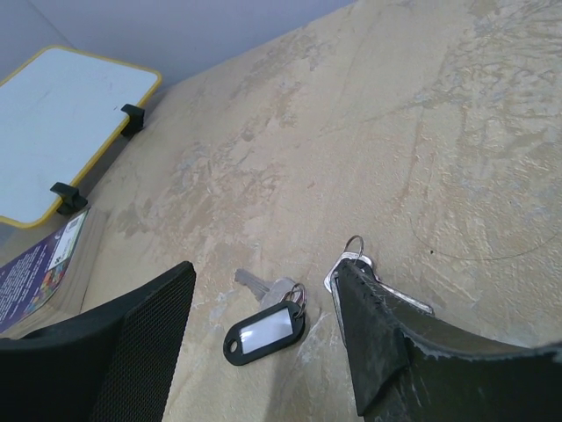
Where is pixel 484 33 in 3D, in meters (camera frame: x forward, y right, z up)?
(0.235, 0.138, 0.125)

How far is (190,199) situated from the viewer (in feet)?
0.976

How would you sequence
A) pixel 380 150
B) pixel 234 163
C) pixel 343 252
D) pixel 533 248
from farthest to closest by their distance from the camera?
pixel 234 163 > pixel 380 150 > pixel 343 252 > pixel 533 248

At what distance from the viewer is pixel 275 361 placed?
0.162 meters

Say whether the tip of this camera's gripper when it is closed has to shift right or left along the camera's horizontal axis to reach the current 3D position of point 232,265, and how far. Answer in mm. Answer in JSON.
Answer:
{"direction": "left", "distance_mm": 26}

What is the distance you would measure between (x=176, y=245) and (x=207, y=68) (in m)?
0.399

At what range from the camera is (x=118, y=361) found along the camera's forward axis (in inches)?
3.07

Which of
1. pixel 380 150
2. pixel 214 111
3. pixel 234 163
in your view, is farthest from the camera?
pixel 214 111

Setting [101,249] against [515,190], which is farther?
[101,249]

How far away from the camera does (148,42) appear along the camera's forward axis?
1.822ft

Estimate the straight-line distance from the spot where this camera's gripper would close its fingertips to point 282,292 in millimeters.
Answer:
40

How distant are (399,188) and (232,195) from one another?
13.1 centimetres

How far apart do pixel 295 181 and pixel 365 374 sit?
154 mm

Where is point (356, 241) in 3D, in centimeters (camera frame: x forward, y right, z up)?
(18.1, 3.8, -1.4)

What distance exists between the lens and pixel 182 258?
0.251 metres

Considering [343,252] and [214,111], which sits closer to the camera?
[343,252]

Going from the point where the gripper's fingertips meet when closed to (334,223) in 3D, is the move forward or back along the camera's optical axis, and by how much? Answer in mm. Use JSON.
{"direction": "forward", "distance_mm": 49}

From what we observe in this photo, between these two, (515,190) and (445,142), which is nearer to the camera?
(515,190)

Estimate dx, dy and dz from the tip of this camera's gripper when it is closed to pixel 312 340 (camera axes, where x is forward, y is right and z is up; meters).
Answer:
(0.011, 0.021, -0.034)

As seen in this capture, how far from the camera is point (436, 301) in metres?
0.142

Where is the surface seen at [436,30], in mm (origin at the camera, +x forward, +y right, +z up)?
(268, 120, 146)

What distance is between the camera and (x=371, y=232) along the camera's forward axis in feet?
0.592

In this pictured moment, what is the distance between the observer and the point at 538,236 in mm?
138

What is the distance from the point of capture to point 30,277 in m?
0.316

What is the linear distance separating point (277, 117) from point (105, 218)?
0.703 feet

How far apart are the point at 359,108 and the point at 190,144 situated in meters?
0.196

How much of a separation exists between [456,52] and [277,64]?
8.16 inches
